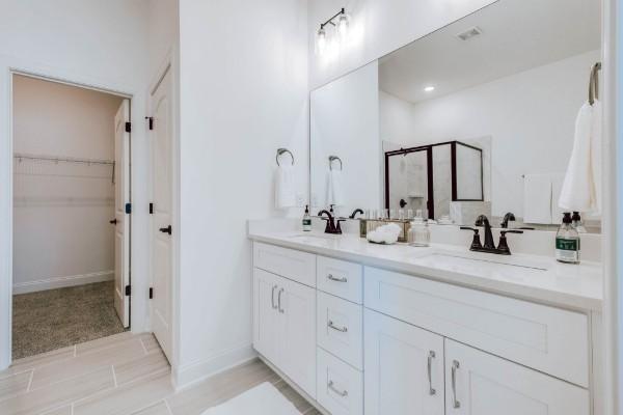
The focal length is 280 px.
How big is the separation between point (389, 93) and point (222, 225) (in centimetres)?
138

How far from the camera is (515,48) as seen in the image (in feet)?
4.22

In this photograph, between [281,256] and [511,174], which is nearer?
[511,174]

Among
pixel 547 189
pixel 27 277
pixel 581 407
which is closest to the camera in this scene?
pixel 581 407

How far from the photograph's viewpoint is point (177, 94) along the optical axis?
5.55ft

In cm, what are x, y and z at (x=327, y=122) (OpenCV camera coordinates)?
(13, -67, 222)

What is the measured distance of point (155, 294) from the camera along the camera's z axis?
226 cm

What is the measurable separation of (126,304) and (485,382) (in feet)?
8.59

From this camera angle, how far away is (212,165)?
1783mm

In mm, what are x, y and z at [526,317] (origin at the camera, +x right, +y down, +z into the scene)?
(587, 301, 759)

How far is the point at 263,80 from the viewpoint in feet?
6.72

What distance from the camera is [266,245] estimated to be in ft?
5.85

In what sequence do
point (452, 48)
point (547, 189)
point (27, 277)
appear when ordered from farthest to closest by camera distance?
point (27, 277) → point (452, 48) → point (547, 189)

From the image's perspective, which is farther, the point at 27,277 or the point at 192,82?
the point at 27,277

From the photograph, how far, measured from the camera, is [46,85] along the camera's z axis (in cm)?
332

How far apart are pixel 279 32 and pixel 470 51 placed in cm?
141

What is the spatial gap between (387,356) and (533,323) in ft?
1.71

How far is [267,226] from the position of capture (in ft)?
6.59

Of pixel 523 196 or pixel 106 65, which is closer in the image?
pixel 523 196

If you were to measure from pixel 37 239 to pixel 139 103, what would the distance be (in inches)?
94.4

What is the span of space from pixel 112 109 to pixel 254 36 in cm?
293

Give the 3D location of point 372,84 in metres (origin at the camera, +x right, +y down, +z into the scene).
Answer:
(0.41, -0.84, 1.90)

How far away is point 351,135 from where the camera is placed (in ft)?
6.75
